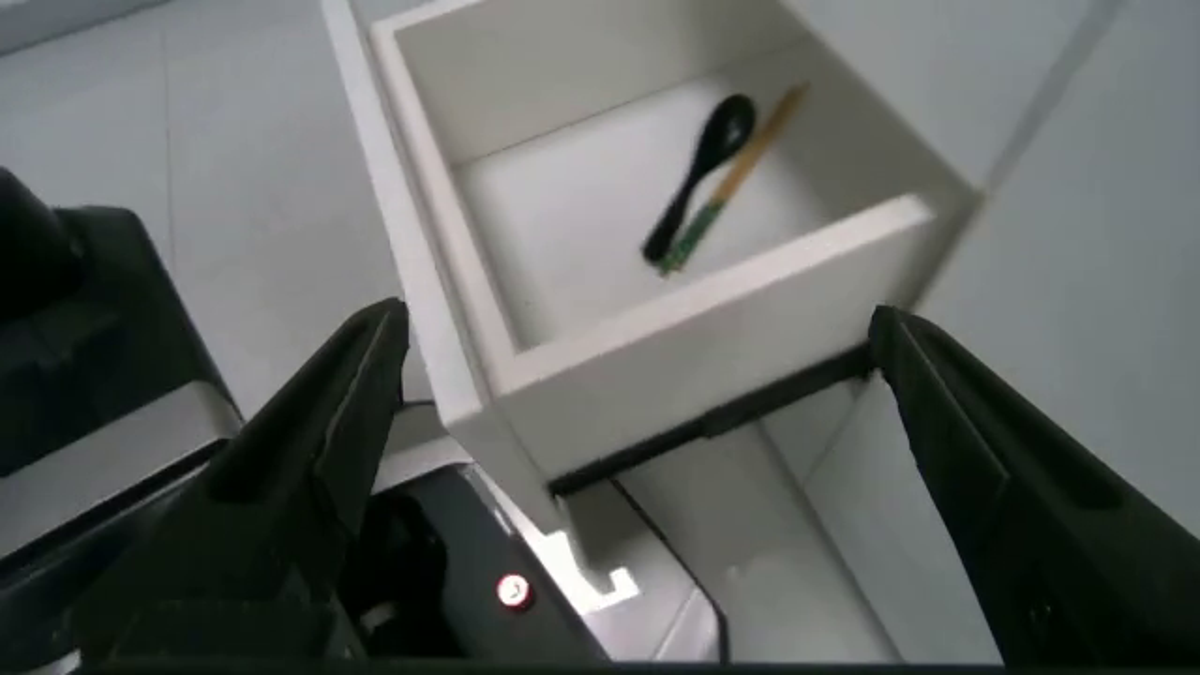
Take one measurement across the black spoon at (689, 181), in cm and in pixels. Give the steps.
Physical span ≈ 15.1 cm
Edges: (643, 246), (750, 99)
Span in pixels = √((750 - 643)² + (246 - 99)²) = 182 px
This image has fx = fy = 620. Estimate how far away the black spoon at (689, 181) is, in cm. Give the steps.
Distance = focal length · physical span / span in pixels = 620 · 15.1 / 182 = 51.4 cm
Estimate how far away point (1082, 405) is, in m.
0.246
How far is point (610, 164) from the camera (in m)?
0.546
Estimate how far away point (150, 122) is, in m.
1.112
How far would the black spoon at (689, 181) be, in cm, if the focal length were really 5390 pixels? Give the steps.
Distance = focal length · physical span / span in pixels = 5390 · 15.1 / 182 = 447.2 cm
